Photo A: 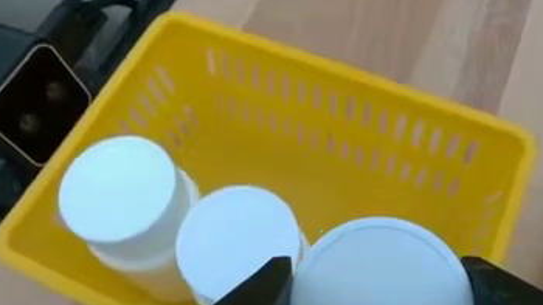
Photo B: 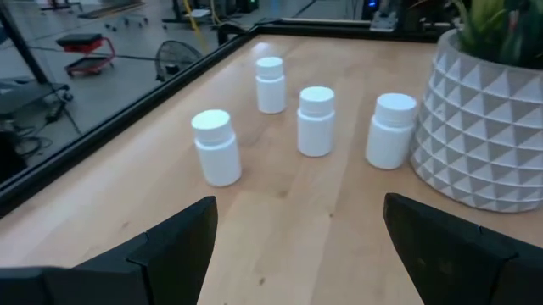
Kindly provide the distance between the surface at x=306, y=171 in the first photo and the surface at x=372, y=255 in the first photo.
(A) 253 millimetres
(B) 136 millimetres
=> (B) 136 millimetres
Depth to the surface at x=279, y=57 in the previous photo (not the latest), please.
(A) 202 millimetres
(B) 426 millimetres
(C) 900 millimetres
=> (A) 202 millimetres
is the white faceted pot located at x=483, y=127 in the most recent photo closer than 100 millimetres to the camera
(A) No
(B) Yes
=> (A) No
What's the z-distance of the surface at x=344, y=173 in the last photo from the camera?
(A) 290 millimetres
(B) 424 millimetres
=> (A) 290 millimetres
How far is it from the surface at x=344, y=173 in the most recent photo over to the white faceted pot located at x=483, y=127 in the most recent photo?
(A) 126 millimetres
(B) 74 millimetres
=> (A) 126 millimetres
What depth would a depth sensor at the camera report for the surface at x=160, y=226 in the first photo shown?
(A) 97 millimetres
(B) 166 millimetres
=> (B) 166 millimetres
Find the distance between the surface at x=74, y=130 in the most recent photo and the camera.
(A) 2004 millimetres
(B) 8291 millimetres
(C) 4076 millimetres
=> (A) 2004 millimetres
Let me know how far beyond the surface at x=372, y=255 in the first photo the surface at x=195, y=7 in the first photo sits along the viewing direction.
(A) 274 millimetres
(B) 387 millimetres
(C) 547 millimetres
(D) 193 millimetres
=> (D) 193 millimetres
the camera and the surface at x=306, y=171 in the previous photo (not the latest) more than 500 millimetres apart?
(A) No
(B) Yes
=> (A) No
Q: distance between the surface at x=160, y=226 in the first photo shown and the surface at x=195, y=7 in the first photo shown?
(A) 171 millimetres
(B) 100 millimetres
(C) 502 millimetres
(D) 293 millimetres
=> (A) 171 millimetres
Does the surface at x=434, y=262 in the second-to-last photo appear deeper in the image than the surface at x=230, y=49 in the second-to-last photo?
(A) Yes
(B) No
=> (B) No
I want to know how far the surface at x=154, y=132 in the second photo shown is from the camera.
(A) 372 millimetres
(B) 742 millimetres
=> (A) 372 millimetres
